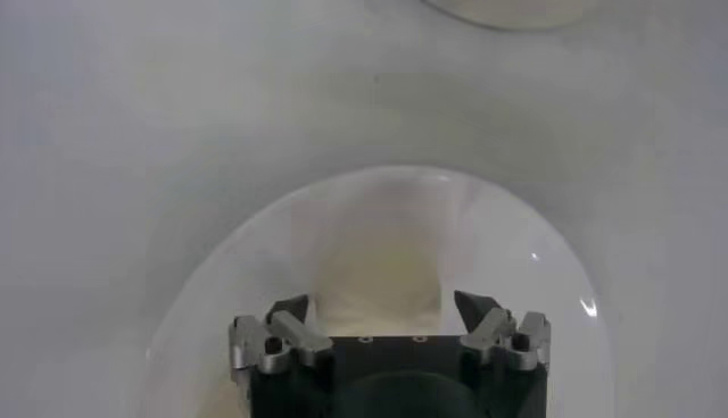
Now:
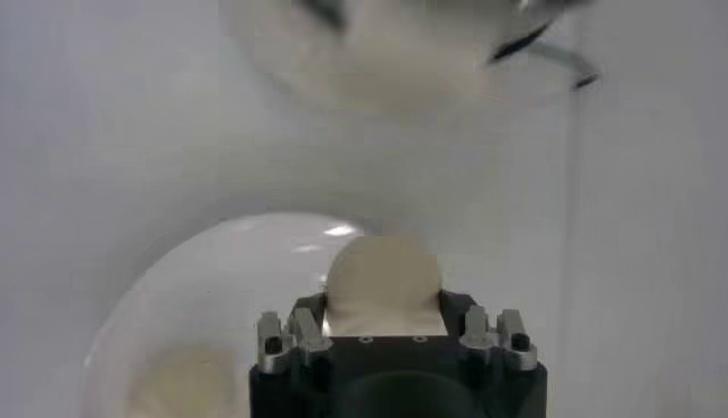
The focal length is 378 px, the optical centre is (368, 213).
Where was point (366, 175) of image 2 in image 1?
[510, 121]
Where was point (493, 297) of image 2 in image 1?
[671, 290]
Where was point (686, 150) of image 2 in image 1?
out of view
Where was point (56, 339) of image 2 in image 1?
[111, 345]
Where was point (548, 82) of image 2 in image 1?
out of view
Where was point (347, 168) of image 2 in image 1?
[485, 111]
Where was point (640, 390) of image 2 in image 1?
out of view
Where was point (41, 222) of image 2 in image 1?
[86, 184]
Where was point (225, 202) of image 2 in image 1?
[326, 158]
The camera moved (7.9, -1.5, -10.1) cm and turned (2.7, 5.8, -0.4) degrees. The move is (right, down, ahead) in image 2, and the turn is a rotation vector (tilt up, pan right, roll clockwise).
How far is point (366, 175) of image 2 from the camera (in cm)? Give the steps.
Match in image 1: (510, 121)
Lens distortion: small
Without the rotation = (510, 121) rotated by (-2.7, -5.8, 0.4) degrees = (467, 143)
Parallax in x = 467 - 366 = 101 px
Pixels from centre = 467 - 368 = 99 px
Depth = (focal length * move right - pixels from centre * move ahead) / parallax = (378 * 7.9 - 99 * (-10.1)) / 101 = (2986.2 - (-999.9)) / 101 = 3986.1 / 101 = 39.5 cm
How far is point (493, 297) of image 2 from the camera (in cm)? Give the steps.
Match in image 1: (671, 290)
Lens distortion: small
Without the rotation = (671, 290) rotated by (-2.7, -5.8, 0.4) degrees = (615, 304)
Parallax in x = 615 - 493 = 122 px
Pixels from centre = 615 - 368 = 247 px
Depth = (focal length * move right - pixels from centre * move ahead) / parallax = (378 * 7.9 - 247 * (-10.1)) / 122 = (2986.2 - (-2494.7)) / 122 = 5480.9 / 122 = 44.9 cm
